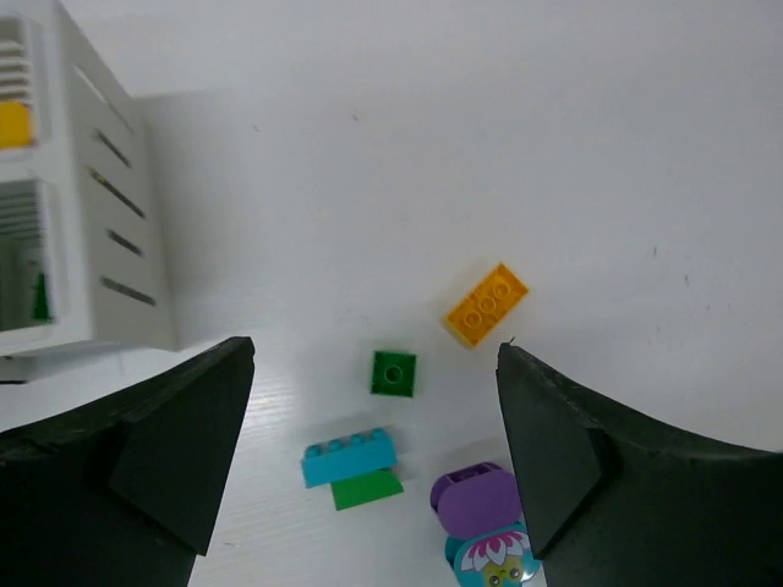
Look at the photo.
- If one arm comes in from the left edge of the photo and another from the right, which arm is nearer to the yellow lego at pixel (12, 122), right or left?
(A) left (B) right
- A
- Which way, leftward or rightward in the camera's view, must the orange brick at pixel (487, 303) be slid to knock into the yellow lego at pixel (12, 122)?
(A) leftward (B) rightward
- A
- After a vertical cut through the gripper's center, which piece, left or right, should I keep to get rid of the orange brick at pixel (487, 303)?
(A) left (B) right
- A
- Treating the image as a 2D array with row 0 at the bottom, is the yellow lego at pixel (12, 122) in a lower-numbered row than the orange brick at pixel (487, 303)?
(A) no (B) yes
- A
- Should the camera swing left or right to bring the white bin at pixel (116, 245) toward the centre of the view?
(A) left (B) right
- A
